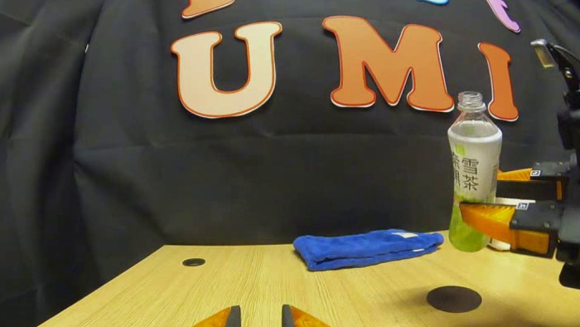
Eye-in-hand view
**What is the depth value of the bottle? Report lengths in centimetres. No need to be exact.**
Maybe 24 centimeters.

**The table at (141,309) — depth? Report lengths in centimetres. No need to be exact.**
About 30 centimeters.

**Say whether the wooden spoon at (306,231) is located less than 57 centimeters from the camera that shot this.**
I don't see a wooden spoon.

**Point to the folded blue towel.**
(361,249)

